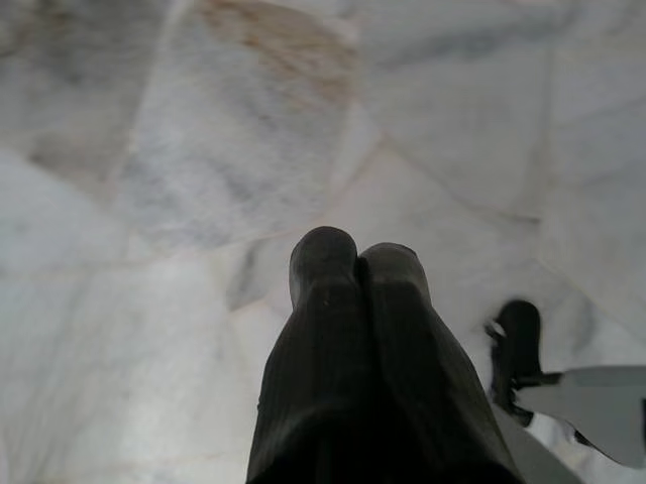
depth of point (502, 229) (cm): 63.4
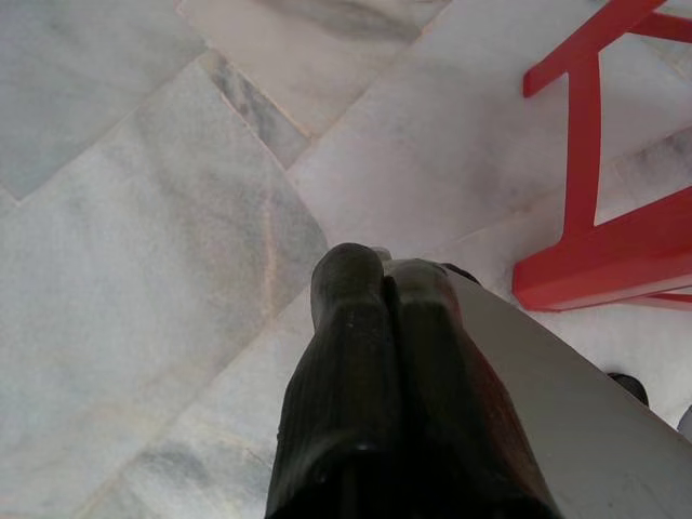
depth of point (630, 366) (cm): 53.8
